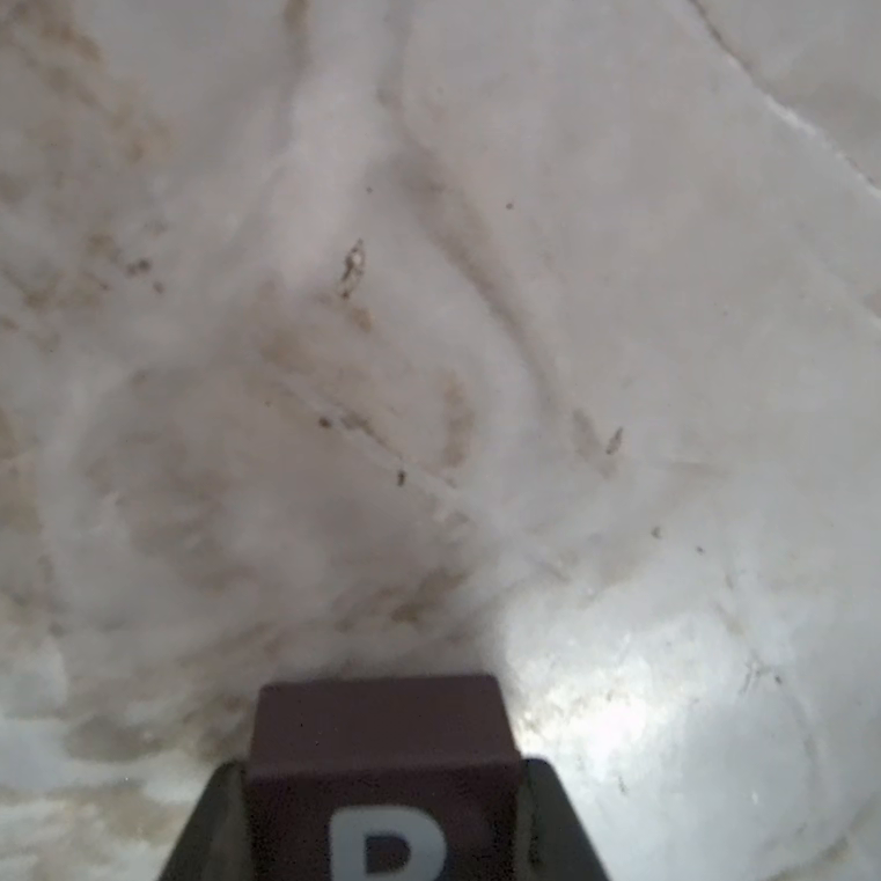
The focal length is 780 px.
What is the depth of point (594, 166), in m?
0.09
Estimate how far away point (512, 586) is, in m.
0.10
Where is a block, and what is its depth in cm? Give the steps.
Pixel: (380, 764)
Edges: (251, 833), (514, 819)
Span in the image = √((514 - 251)² + (833 - 819)²) = 263 px
Physical span ≈ 2.8 cm
Distance from the camera = focal length · physical span / span in the image = 780 · 2.8 / 263 = 8.3 cm
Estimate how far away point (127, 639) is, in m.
0.10
